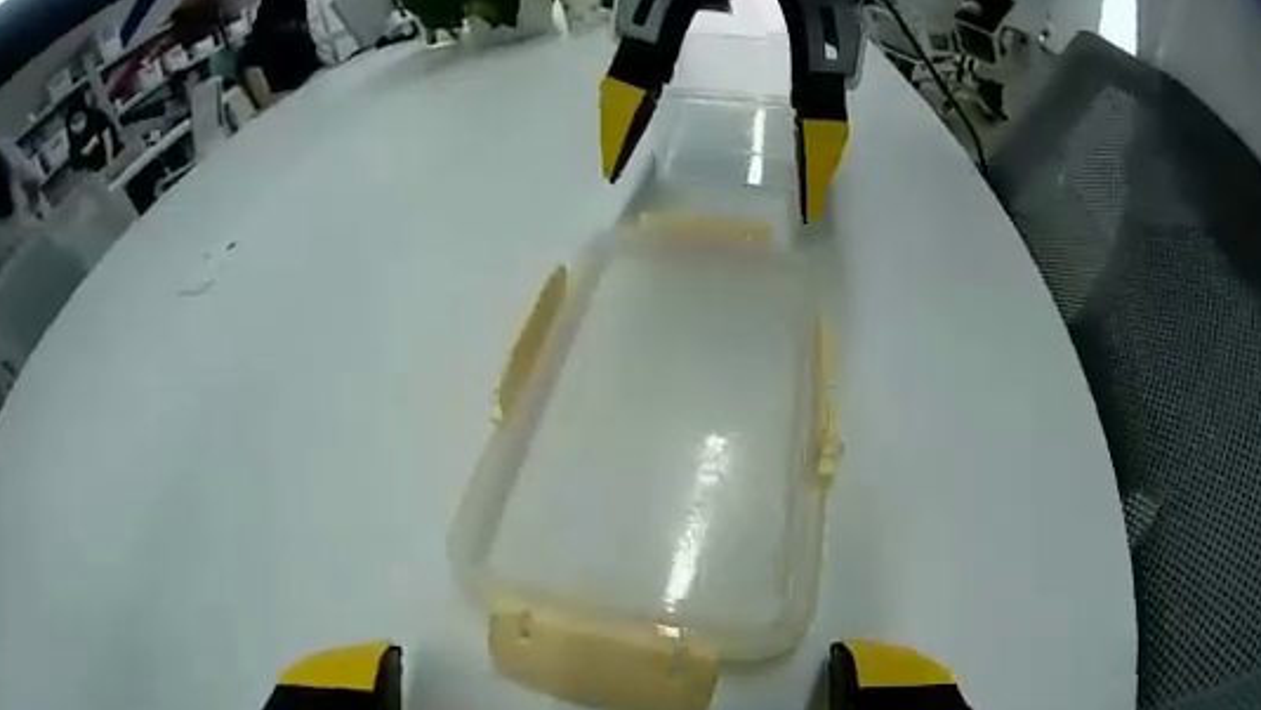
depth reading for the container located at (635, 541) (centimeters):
14.7
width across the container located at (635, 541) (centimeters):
11.5
